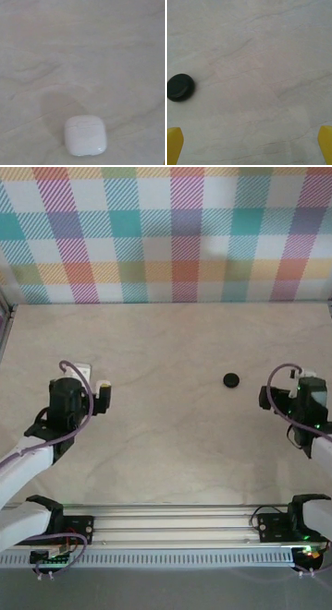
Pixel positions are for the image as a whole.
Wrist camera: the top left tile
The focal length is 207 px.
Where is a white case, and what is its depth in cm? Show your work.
Location: (84, 135)
Edge pixels: (64, 137), (106, 134)
Span in the image = √((106 - 64)² + (137 - 134)²) = 42 px
Real span ≈ 4.5 cm
Depth = focal length × real span / span in the image = 207 × 4.5 / 42 = 22.2 cm
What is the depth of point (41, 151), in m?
0.237
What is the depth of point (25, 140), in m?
0.247
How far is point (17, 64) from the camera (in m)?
0.321
